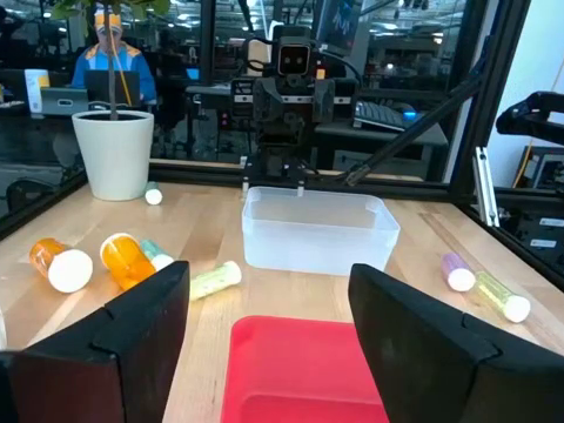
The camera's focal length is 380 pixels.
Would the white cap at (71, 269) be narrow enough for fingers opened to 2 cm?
no
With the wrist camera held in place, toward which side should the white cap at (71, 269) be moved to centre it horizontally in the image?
right
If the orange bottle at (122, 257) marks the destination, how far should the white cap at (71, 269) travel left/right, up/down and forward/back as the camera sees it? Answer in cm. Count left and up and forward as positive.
-5.0, 1.1, 1.7
